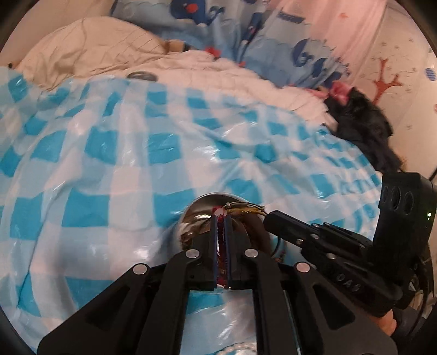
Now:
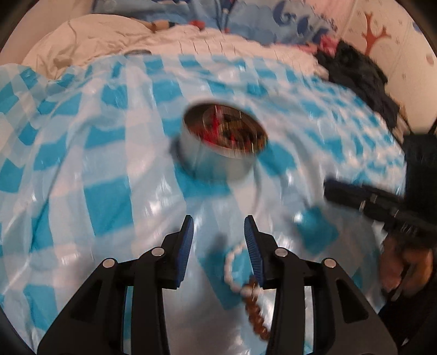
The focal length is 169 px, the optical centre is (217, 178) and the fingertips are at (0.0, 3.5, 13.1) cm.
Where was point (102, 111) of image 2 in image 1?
[84, 169]
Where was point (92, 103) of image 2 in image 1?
[75, 153]
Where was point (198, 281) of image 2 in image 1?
out of view
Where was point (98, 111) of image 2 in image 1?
[79, 171]
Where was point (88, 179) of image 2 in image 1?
[68, 267]
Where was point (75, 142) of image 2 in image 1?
[52, 213]
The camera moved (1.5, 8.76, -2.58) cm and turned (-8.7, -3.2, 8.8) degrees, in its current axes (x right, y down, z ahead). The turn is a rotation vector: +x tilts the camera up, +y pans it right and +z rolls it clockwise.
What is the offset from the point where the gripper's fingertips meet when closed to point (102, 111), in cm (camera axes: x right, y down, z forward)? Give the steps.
Same point in image 1: (84, 169)
Lens distortion: too large to triangulate
Depth by eye ~ 19.5 cm
Right of the camera ~ -17.2 cm
Down from the camera ~ -10.1 cm
From the fingertips = (right, down, depth) - fingertips = (-17.2, -10.1, 19.5) - (0.0, 3.5, 13.1) = (-17.2, -13.6, 6.4) cm
If I closed now, would that point be between the fingertips? no
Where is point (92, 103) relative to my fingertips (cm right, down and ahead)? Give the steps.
Same point in image 1: (75, 153)
Lens distortion: too large to triangulate
Depth by eye ~ 18.3 cm
Right of the camera ~ -18.8 cm
Down from the camera ~ -11.3 cm
From the fingertips = (right, down, depth) - fingertips = (-18.8, -11.3, 18.3) - (0.0, 3.5, 13.1) = (-18.8, -14.8, 5.2) cm
If I closed now, would that point be between the fingertips? no
